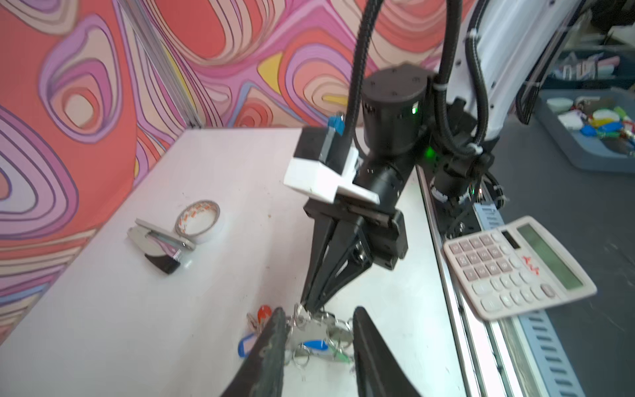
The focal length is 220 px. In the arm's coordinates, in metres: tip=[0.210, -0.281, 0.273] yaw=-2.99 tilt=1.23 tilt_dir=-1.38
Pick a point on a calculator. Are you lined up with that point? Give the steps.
Calculator: pixel (517, 272)
Going straight down, the gripper lands at: (338, 388)
Gap right in the image ≈ 0.275 m
Gap up in the image ≈ 0.121 m
Image right, in the arm's axes = (cos(yaw), sin(yaw)) = (cos(-2.99), sin(-2.99)) = (-0.989, -0.151)
Image up, in the arm's axes = (-sin(yaw), cos(yaw)) = (0.151, -0.989)
Move = gap right × image right + gap up × image up = 0.275 × (-0.989, -0.151) + 0.121 × (0.151, -0.989) = (-0.254, -0.161) m
Goal = tip + move = (0.210, -0.281) + (-0.254, -0.161) = (-0.044, -0.442) m
Length of the move = √((-0.254)² + (-0.161)²) = 0.301 m
Lined up (within 0.02 m)? 0.301 ≥ 0.02, so no
